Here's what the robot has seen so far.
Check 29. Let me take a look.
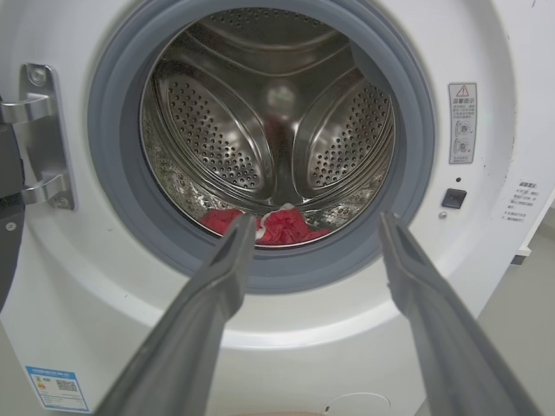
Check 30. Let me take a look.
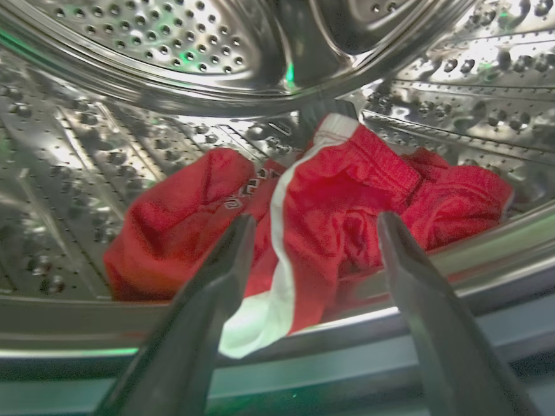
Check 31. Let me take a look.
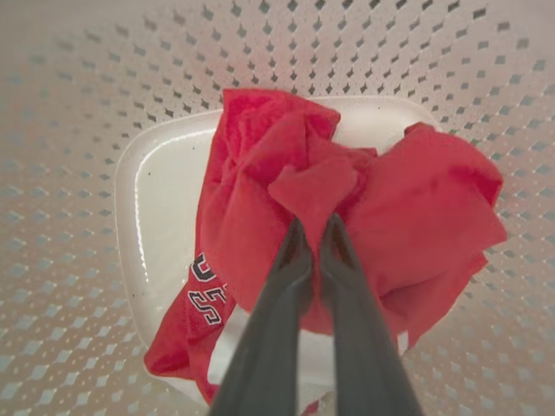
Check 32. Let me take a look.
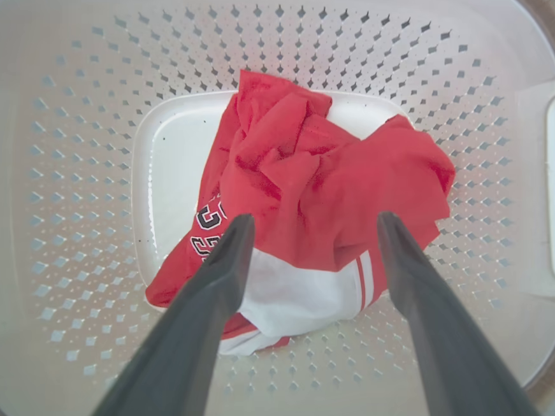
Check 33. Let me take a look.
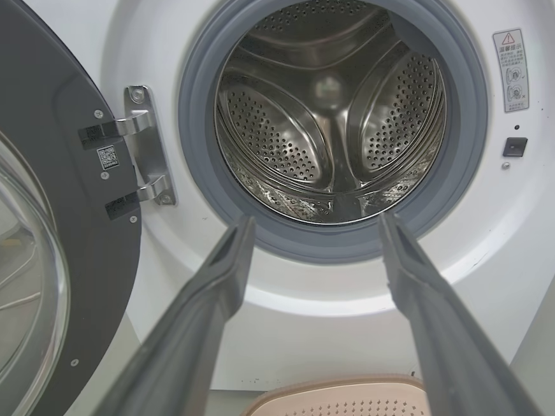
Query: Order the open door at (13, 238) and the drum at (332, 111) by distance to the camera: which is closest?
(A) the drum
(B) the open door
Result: B
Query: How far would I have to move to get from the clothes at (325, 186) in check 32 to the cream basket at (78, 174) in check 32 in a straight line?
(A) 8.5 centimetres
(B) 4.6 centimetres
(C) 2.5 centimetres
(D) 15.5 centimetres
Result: D
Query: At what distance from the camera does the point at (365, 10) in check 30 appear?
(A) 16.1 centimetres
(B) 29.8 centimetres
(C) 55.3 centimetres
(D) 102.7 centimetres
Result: B
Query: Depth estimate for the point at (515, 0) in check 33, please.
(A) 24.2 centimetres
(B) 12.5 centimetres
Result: A
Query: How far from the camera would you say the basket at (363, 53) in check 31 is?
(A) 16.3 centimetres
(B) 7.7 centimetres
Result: A
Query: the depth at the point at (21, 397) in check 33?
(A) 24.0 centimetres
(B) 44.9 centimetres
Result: A
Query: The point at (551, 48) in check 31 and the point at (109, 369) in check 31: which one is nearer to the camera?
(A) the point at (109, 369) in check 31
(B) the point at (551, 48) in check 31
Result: B
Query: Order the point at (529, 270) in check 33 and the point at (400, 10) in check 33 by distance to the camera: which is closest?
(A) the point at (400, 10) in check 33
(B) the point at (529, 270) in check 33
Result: A
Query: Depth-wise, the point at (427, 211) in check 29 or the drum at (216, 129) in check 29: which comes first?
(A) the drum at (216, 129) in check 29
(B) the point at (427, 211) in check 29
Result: B
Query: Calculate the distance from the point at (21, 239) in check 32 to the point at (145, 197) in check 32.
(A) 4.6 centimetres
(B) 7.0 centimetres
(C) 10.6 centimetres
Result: C
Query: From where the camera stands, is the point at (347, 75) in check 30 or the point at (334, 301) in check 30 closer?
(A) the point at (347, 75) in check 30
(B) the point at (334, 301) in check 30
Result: B
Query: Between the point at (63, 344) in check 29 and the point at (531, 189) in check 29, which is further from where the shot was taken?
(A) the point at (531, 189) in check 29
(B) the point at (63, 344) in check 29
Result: B
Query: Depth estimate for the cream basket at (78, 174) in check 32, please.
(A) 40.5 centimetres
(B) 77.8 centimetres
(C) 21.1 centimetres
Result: C
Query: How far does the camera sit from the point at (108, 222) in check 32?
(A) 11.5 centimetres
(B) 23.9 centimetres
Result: B
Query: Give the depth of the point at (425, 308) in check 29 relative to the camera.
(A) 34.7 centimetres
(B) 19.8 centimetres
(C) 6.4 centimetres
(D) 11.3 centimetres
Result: C
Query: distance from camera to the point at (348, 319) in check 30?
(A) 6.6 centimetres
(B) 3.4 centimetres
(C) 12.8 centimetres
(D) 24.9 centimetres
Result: C
